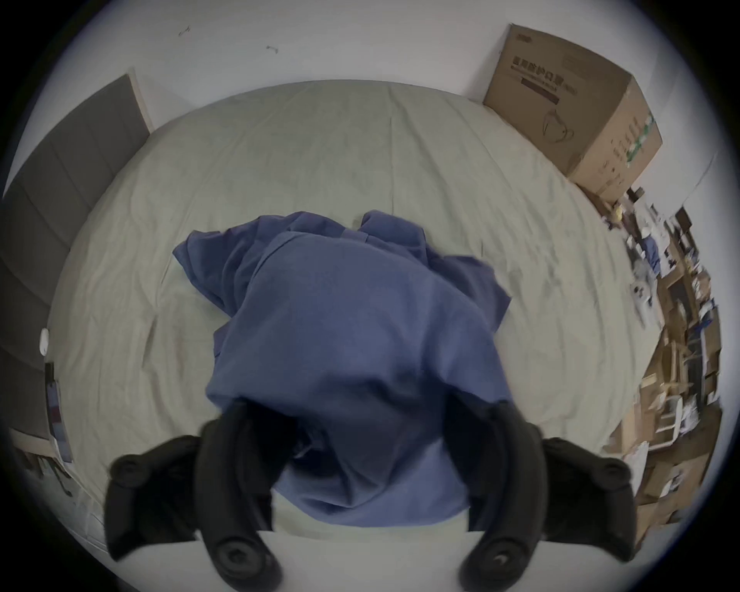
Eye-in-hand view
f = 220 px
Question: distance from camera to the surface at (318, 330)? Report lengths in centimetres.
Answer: Approx. 9.0 centimeters

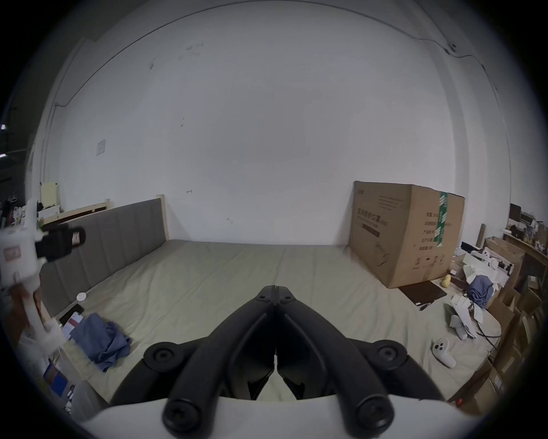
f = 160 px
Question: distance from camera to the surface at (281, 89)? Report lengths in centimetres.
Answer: Approx. 94.5 centimeters

